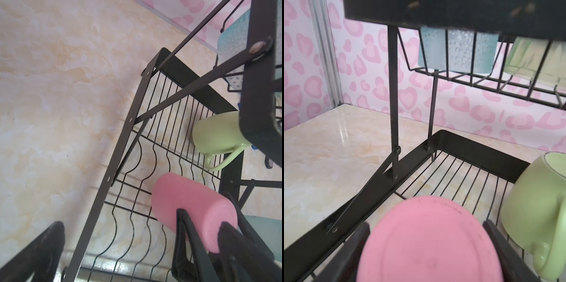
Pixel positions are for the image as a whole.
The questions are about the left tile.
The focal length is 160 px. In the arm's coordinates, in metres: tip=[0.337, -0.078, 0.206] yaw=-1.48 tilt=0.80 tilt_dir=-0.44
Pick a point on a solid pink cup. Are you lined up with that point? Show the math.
Solid pink cup: pixel (191, 207)
Spot straight below the gripper: (83, 196)
Error right in the image: about 0.102 m
Error up in the image: about -0.005 m
Image right, in the arm's axes = (cos(yaw), sin(yaw)) = (cos(-1.48), sin(-1.48)) = (0.091, -0.996)
Image up, in the arm's axes = (-sin(yaw), cos(yaw)) = (0.996, 0.091)
Move = error right * image right + error up * image up = 0.102 * (0.091, -0.996) + (-0.005) * (0.996, 0.091) = (0.004, -0.102) m
New position = tip + move = (0.337, -0.078) + (0.004, -0.102) = (0.341, -0.180) m
Distance to move = sqrt(0.004^2 + (-0.102)^2) = 0.102 m
Lined up (within 0.02 m)? 0.102 >= 0.02, so no
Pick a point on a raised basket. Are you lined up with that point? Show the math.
Raised basket: pixel (259, 85)
Spot straight below the gripper: (83, 196)
Error right in the image: about 0.052 m
Error up in the image: about 0.078 m
Image right, in the arm's axes = (cos(yaw), sin(yaw)) = (cos(-1.48), sin(-1.48)) = (0.091, -0.996)
Image up, in the arm's axes = (-sin(yaw), cos(yaw)) = (0.996, 0.091)
Move = error right * image right + error up * image up = 0.052 * (0.091, -0.996) + 0.078 * (0.996, 0.091) = (0.082, -0.045) m
New position = tip + move = (0.337, -0.078) + (0.082, -0.045) = (0.419, -0.123) m
Distance to move = sqrt(0.082^2 + (-0.045)^2) = 0.094 m
Lined up (within 0.02 m)? 0.094 >= 0.02, so no
